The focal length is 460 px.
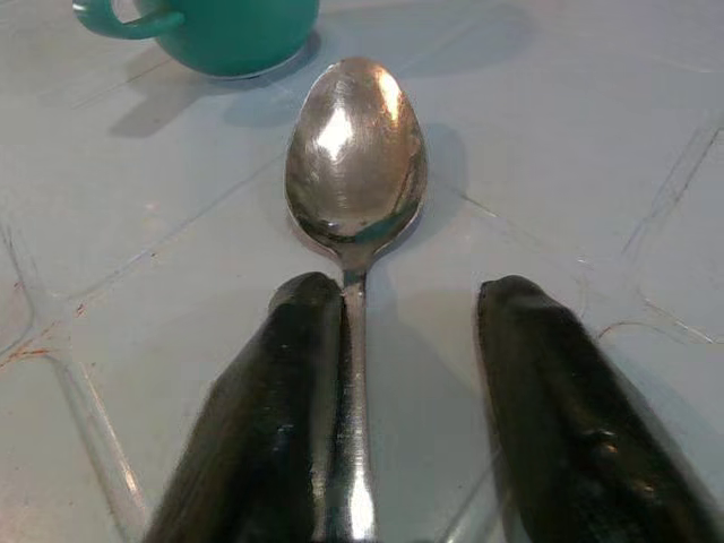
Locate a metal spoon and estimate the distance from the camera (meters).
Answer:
(354, 152), 0.125 meters

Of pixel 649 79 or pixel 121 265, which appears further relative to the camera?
pixel 649 79

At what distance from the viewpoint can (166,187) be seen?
143 mm

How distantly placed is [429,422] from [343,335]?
2.7cm

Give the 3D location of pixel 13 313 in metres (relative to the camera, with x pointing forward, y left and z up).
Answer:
(0.114, 0.089, -0.013)

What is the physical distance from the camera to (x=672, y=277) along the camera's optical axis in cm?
10.5

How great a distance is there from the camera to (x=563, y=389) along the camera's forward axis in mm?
69

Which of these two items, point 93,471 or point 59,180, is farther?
point 59,180

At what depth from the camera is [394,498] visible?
3.18 inches

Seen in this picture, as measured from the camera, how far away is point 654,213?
0.119m

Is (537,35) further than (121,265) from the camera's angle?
Yes

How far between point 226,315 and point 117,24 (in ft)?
0.369

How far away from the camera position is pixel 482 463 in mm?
83

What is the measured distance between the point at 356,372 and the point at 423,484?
0.084 feet

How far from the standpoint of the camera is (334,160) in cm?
12.5

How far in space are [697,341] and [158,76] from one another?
0.695 ft

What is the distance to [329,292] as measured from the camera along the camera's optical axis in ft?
0.328

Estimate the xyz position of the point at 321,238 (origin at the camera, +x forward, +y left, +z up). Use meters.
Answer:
(0.119, 0.011, 0.007)
